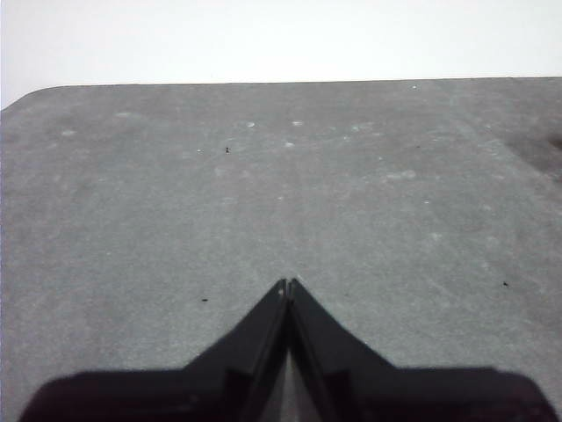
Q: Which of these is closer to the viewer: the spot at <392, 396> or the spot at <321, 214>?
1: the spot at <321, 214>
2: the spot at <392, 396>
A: 2
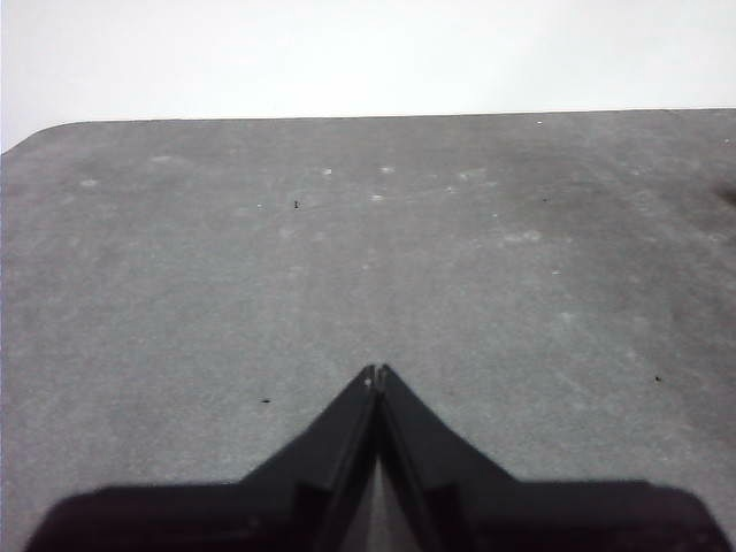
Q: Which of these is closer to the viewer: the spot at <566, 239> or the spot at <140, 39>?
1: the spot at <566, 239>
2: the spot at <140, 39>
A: 1
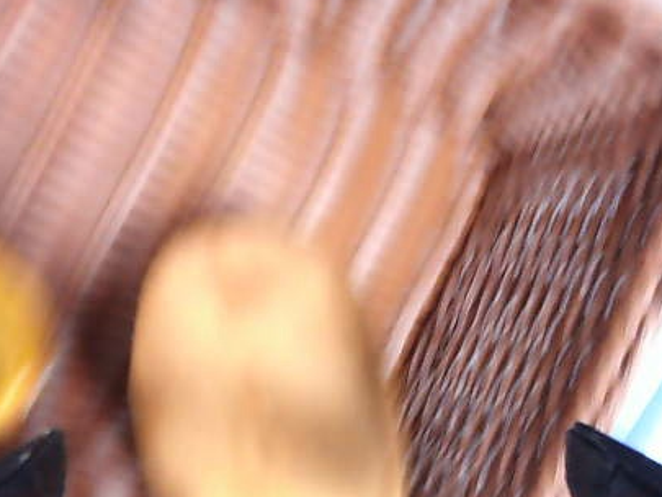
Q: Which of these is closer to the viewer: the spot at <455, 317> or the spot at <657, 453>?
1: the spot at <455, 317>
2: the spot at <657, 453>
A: 1
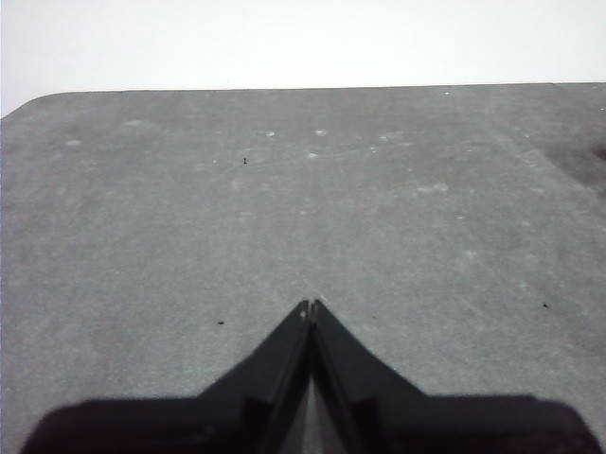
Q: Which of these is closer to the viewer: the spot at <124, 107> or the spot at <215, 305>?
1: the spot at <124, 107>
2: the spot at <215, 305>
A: 2
